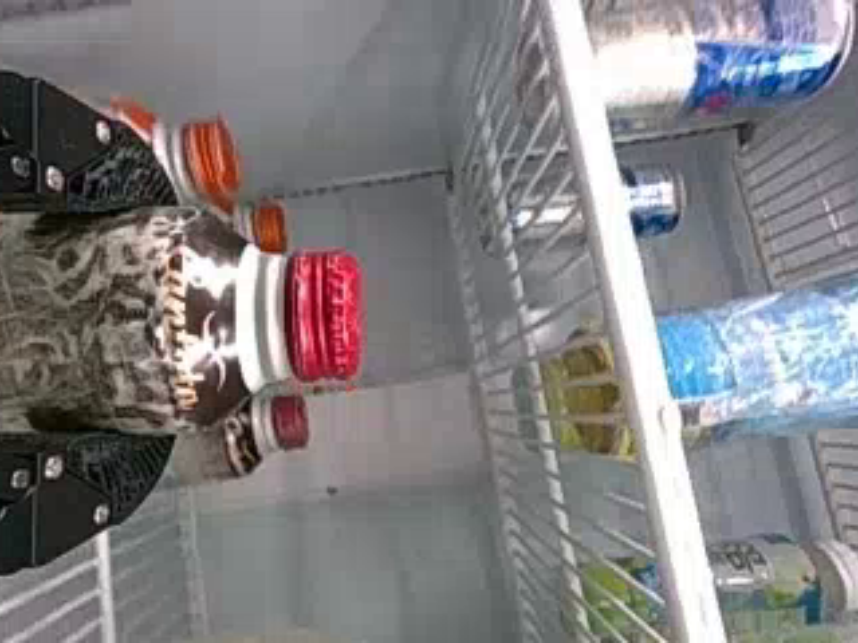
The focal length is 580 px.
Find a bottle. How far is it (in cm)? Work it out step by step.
Position in the image: (116, 322)
Edges: (120, 215), (122, 430)
Size in pixels = sqrt((122 - 120)**2 + (430 - 215)**2) = 215 px
True size ~ 5.6 cm
Distance from the camera = focal length * true size / size in pixels = 580 * 5.6 / 215 = 15.1 cm
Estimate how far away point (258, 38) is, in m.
0.33
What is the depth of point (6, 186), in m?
0.12
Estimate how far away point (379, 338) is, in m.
0.55
